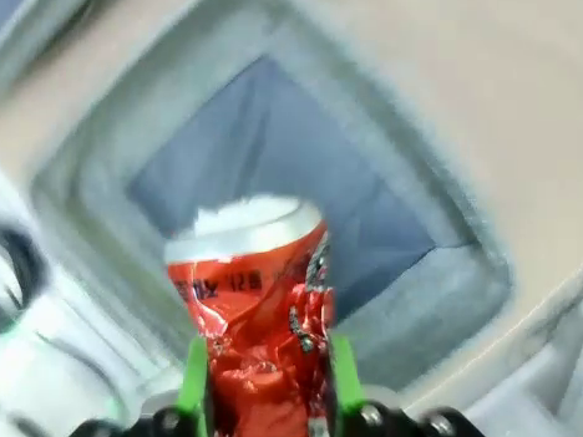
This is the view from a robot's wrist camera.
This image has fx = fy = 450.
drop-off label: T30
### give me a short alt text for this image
A gripper holds a crumpled can above a soft-sided bin.

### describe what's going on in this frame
A gripper with bright green parts is holding a crumpled drink can up close to the camera. Behind it, out of focus, is a grey fabric-looking bin with a blue-grey bottom on a beige surface. Some dark cable-like shapes show at the left edge.

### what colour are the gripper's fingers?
They're bright green.

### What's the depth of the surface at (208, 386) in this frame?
122 millimetres

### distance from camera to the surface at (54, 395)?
419 millimetres

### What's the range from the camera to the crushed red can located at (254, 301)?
124 millimetres

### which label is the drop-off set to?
The drop-off is set to T30.

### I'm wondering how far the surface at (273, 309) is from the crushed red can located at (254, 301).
6 millimetres

